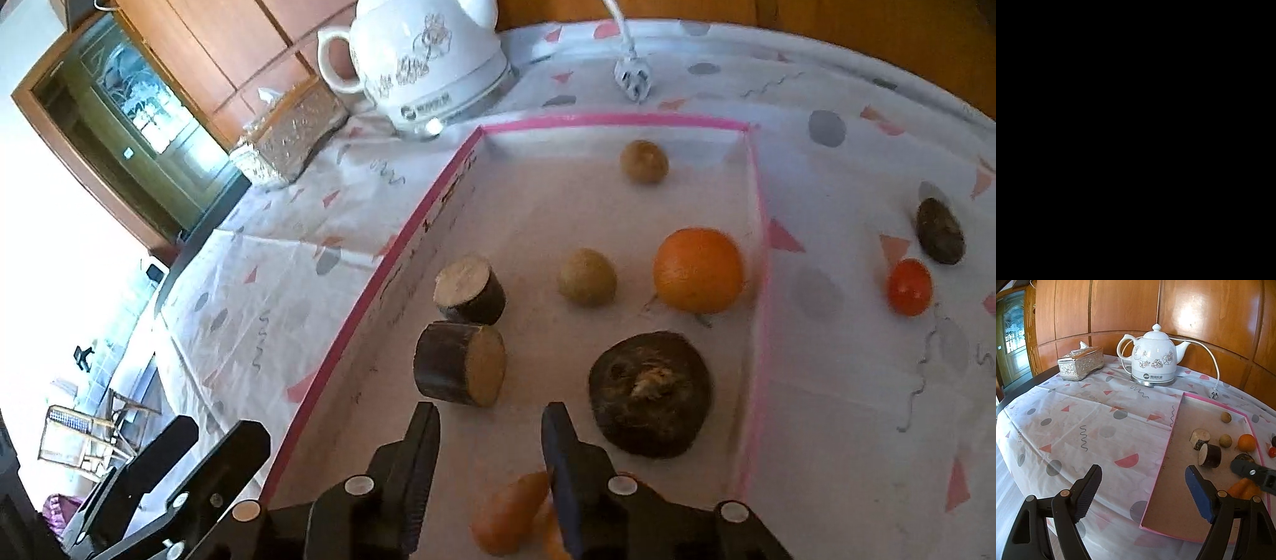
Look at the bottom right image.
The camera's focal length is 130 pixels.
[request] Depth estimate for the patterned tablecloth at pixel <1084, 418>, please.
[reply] 27.6 cm
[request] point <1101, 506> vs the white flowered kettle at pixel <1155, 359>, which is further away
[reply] the white flowered kettle at pixel <1155, 359>
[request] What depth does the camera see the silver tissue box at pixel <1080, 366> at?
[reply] 42.7 cm
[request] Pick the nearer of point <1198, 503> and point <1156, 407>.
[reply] point <1198, 503>
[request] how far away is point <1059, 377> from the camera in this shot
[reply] 49.6 cm
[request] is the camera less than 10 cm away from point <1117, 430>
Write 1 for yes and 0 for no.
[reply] 0
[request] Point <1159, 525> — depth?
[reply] 11.7 cm
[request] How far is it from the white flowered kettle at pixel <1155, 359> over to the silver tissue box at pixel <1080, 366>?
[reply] 26.8 cm
